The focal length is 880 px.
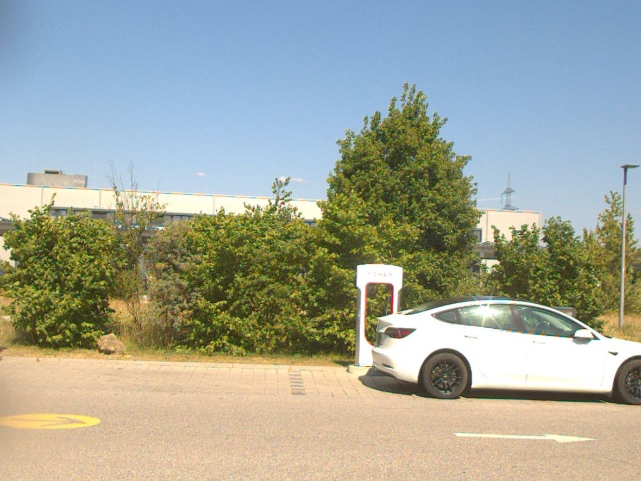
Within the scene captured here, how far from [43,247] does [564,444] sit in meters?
12.1

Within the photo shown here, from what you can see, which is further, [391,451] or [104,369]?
[104,369]

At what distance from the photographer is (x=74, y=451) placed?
23.5 feet

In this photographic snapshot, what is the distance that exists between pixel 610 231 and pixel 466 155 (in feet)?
68.1

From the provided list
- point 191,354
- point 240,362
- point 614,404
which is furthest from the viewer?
point 191,354

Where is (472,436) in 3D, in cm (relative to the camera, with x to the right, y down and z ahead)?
(153, 187, 882)

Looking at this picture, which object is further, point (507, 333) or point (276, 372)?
point (276, 372)

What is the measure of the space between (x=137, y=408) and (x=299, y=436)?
2.45 meters

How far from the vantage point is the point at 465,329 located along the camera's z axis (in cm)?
1296

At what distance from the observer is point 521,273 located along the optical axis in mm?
17633

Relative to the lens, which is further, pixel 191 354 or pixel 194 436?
pixel 191 354

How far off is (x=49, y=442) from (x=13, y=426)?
1069 millimetres

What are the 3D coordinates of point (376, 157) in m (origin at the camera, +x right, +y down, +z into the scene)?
(1.29, -1.81, 20.24)

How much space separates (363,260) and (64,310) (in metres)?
5.99

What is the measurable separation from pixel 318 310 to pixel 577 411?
7.90 meters

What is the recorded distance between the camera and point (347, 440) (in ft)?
27.2

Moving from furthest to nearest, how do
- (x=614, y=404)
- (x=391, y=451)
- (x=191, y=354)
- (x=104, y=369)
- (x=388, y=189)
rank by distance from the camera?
(x=388, y=189) > (x=191, y=354) > (x=104, y=369) > (x=614, y=404) > (x=391, y=451)

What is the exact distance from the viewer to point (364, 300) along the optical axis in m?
15.2

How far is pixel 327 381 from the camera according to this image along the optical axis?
543 inches

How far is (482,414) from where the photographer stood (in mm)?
10719

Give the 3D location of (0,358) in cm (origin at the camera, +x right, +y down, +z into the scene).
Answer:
(-548, 193, 1483)

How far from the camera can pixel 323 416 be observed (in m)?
10.0

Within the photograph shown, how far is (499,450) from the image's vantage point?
817cm
